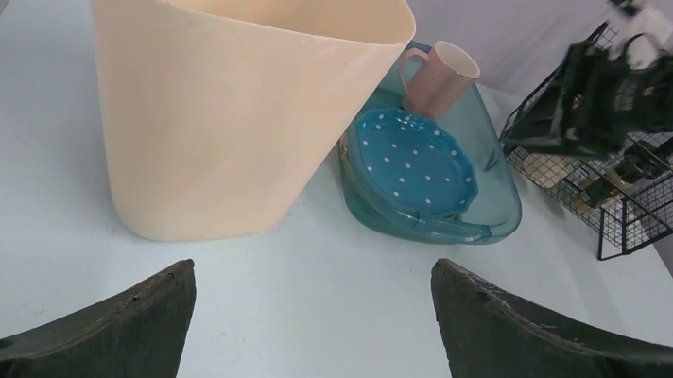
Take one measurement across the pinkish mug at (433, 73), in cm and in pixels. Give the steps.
Actual size: about 12.0 cm
Opposite edges: (403, 104), (459, 48)
Apparent size = sqrt((459 - 403)^2 + (104 - 48)^2) = 79 px
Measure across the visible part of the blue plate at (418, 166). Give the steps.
Actual size: about 19.8 cm
Opposite edges: (366, 113), (464, 211)
Apparent size = sqrt((464 - 366)^2 + (211 - 113)^2) = 139 px
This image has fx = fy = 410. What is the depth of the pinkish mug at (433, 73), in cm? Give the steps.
Depth = focal length * actual size / apparent size = 410 * 12.0 / 79 = 62.3 cm
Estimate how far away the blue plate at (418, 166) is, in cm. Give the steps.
Depth = focal length * actual size / apparent size = 410 * 19.8 / 139 = 58.4 cm
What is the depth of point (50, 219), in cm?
37.6
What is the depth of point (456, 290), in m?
0.123
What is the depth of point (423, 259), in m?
0.530
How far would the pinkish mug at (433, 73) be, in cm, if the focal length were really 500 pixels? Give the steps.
Depth = focal length * actual size / apparent size = 500 * 12.0 / 79 = 75.9 cm
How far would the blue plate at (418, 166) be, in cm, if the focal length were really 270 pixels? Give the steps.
Depth = focal length * actual size / apparent size = 270 * 19.8 / 139 = 38.5 cm
